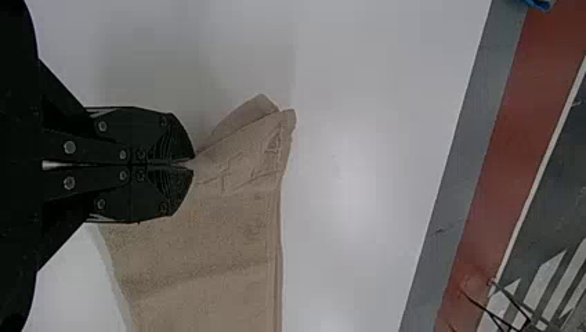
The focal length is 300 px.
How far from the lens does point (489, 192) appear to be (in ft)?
7.596

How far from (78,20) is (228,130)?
132mm

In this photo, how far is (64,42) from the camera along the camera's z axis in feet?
0.651

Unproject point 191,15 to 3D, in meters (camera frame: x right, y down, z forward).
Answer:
(-0.077, -0.113, 0.226)

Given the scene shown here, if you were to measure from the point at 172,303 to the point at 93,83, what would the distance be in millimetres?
249

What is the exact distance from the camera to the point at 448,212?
2146 mm

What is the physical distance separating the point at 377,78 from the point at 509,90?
2.046m

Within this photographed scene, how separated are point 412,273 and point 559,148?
2927 millimetres

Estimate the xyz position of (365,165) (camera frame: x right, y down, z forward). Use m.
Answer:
(0.092, 0.001, 0.380)

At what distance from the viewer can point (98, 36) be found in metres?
0.206

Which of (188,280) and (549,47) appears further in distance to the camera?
(549,47)

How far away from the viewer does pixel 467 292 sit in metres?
2.955

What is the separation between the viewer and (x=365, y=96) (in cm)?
33.4

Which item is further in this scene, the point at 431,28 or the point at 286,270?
the point at 286,270

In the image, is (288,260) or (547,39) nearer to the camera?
(288,260)

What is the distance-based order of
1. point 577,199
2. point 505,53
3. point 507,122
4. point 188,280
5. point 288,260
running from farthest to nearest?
1. point 577,199
2. point 507,122
3. point 505,53
4. point 288,260
5. point 188,280

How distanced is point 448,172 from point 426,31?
183.4 cm

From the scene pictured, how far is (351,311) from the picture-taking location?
51.3cm

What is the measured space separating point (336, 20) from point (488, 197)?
2562mm

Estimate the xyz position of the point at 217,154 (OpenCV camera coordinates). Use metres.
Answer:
(-0.069, -0.010, 0.275)

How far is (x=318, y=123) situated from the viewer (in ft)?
1.058

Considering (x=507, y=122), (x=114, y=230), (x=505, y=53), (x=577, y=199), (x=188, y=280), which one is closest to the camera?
(x=114, y=230)

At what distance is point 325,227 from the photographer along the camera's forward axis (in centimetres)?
39.8
